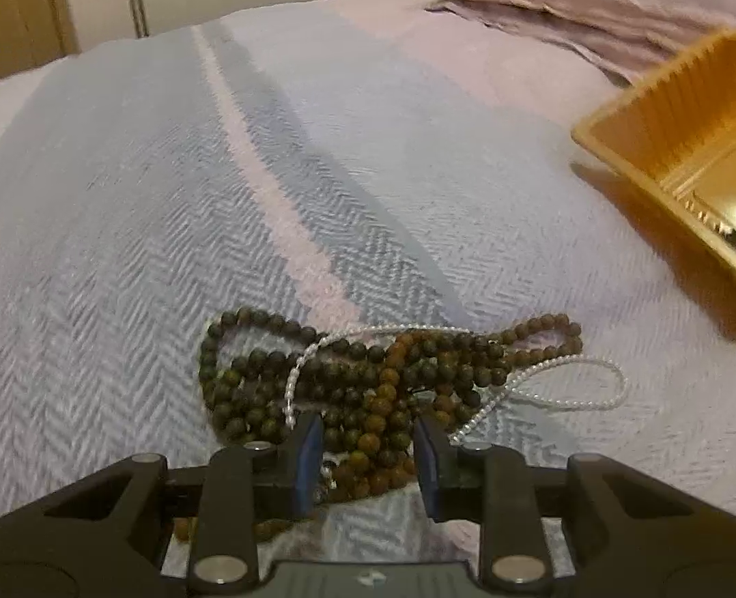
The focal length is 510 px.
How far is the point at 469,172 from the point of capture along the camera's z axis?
33.6cm

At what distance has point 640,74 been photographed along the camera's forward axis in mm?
569

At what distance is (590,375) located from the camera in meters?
0.218

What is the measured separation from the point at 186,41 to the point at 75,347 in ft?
2.816

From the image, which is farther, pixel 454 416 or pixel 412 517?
pixel 454 416

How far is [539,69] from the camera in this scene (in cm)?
59.3

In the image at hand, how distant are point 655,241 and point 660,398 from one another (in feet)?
0.423

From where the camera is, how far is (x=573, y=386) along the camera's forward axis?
0.700 ft

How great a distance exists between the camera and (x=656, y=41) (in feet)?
1.770

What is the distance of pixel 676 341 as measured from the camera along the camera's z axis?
23.1cm

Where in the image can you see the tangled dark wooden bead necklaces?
[377,373]

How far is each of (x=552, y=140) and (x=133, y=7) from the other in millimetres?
1932

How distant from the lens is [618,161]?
0.982 ft

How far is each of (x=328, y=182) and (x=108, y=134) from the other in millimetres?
303

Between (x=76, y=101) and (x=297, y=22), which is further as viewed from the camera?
(x=297, y=22)

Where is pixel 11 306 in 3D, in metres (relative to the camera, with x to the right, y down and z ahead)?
(-0.196, 0.004, 0.230)

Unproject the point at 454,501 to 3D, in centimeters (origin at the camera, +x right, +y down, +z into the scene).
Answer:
(1.7, 4.0, 9.4)

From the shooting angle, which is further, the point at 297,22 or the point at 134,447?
the point at 297,22
